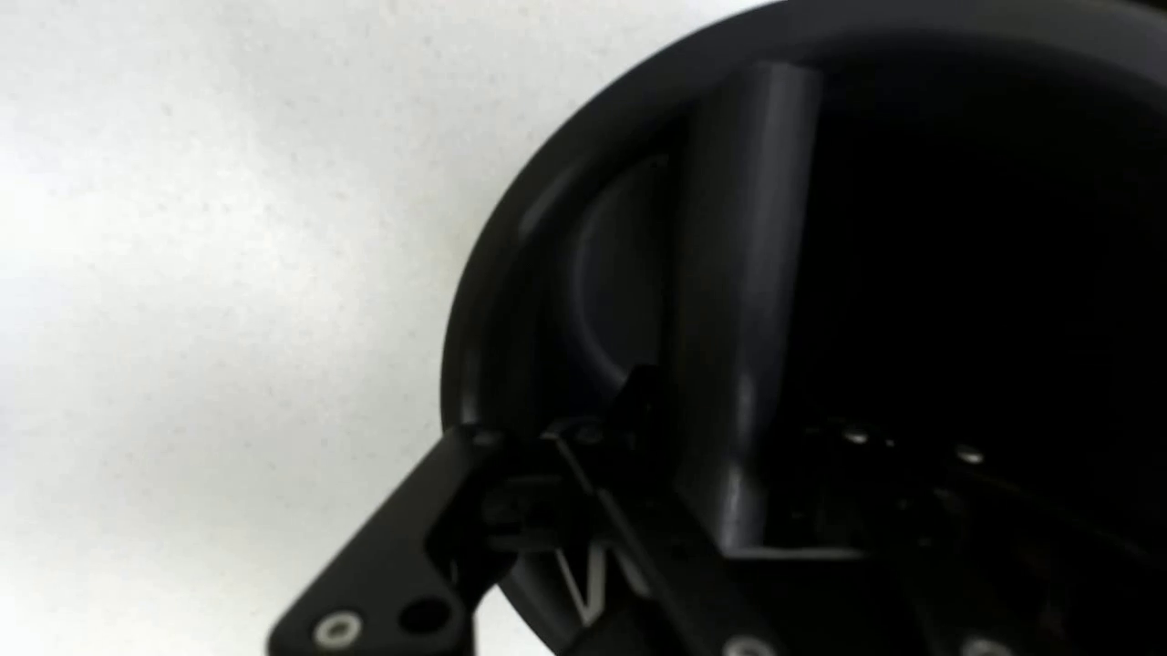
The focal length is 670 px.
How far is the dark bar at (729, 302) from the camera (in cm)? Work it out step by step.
Actual size ≈ 2.3 cm
Edge pixels: (671, 295), (790, 311)
Size in pixels = sqrt((790 - 671)^2 + (311 - 295)^2) = 120 px
Depth = focal length * actual size / size in pixels = 670 * 2.3 / 120 = 12.8 cm
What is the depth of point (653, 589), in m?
0.082
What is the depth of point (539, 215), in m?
0.135
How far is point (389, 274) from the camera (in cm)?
29.4
